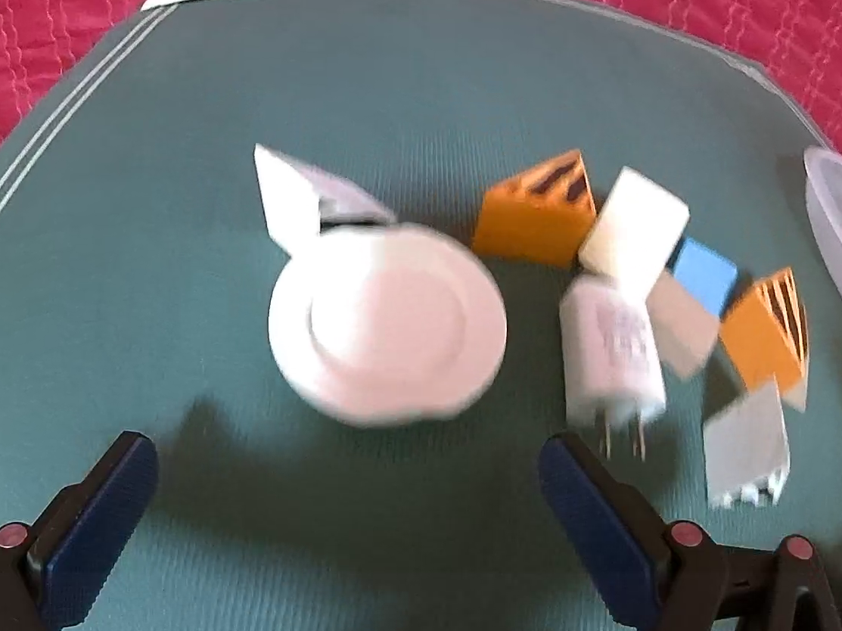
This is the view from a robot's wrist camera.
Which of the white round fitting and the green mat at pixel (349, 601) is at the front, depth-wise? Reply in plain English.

Comparing the white round fitting and the green mat, the smaller distance from the camera belongs to the green mat.

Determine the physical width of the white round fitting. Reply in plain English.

The white round fitting is approximately 2.6 inches in width.

